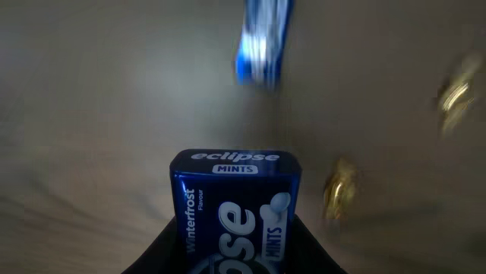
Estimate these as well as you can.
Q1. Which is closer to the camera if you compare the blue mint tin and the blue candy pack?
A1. Going with the blue mint tin.

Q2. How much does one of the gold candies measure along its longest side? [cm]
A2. close to 5.9 centimeters

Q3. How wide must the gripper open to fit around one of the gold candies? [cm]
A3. 2.8 centimeters

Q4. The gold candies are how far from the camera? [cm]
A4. The camera is 23.9 centimeters from the gold candies.

